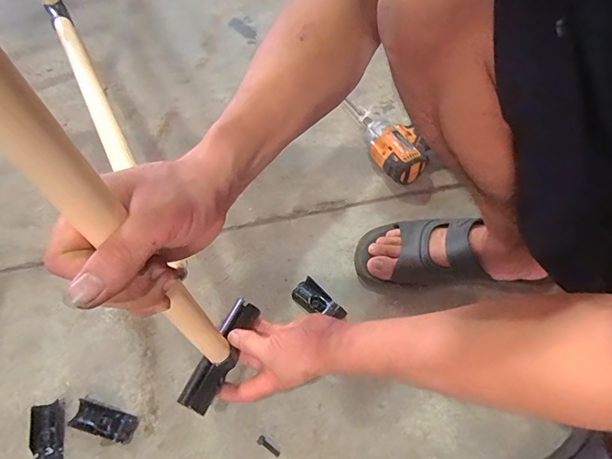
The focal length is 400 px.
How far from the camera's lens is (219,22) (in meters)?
0.985

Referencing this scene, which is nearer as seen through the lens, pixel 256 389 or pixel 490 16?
pixel 490 16

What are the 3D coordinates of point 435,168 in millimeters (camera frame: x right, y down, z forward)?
(221, -105, 679)

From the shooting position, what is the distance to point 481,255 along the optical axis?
51.5 cm

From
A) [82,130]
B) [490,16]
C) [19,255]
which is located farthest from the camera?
[82,130]

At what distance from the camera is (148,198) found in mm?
238

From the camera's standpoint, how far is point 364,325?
0.403 meters

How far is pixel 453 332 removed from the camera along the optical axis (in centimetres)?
33.3

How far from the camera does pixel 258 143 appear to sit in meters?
0.317

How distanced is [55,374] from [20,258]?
8.69 inches

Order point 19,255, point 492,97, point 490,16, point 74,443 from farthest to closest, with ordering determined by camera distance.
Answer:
point 19,255 > point 74,443 > point 492,97 > point 490,16

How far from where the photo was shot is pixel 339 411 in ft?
1.624

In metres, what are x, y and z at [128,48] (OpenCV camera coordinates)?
(-0.410, -0.417, 0.916)

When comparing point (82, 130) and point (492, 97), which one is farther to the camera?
point (82, 130)

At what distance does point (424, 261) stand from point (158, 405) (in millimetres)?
399

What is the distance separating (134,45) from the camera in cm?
92.5

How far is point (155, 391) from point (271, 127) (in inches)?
15.46

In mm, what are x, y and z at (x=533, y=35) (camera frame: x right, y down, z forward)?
(144, -123, 252)

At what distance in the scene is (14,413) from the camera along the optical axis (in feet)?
1.672

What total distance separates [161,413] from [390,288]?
34.9cm

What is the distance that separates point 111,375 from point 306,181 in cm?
41.2

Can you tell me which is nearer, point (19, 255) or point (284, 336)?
point (284, 336)

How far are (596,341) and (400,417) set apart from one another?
0.951 ft
